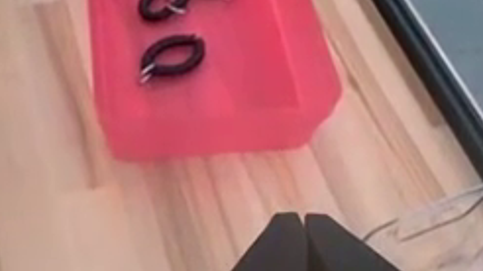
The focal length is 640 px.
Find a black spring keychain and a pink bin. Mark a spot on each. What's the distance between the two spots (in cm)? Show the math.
Black spring keychain: at (156, 69), depth ≈ 55.4 cm
Pink bin: at (285, 79), depth ≈ 57.7 cm
Offset across the image ≈ 11.4 cm
Depth offset = 57.7 - 55.4 = 2.3 cm
Straight-line distance = √(offset across the image² + depth offset²) = √(11.4² + 2.3²) = 11.6 cm
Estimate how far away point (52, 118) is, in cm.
51.9
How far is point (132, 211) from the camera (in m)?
0.48
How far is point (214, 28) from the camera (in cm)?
59.9
